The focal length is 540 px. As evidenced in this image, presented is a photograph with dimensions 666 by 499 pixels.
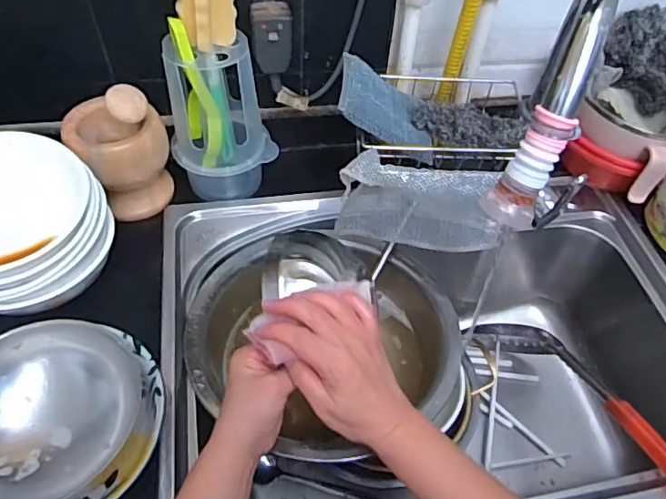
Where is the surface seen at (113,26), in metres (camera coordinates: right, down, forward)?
(-0.232, -0.236, 0.595)

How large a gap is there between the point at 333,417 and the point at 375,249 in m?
0.265

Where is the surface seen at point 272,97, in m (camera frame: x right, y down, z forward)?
(-0.071, -0.183, 0.663)

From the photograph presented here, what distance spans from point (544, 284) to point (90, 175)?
59.6 cm

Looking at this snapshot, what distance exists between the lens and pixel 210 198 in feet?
2.247

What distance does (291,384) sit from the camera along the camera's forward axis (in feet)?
1.475

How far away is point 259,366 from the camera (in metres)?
0.460

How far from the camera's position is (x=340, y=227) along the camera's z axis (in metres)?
0.619

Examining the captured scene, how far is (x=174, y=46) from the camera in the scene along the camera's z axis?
54.8cm

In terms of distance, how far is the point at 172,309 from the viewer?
57.1 centimetres

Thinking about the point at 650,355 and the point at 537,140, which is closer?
the point at 537,140

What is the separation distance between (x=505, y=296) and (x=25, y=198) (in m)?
0.611

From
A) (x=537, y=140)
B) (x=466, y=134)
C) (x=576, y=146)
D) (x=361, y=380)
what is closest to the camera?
(x=537, y=140)

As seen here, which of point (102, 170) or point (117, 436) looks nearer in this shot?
point (117, 436)

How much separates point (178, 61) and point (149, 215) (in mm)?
194

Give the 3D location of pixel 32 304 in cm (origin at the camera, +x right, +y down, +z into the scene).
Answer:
(-27.4, 5.1, 51.2)

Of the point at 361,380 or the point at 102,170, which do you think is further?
the point at 102,170

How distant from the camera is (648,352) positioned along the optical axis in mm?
688

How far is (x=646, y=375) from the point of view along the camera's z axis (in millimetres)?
682

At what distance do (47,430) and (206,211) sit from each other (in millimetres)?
286

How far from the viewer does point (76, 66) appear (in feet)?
1.997

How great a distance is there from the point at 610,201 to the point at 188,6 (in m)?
0.557

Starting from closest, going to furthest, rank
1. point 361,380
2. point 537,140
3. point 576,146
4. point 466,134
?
1. point 537,140
2. point 361,380
3. point 466,134
4. point 576,146
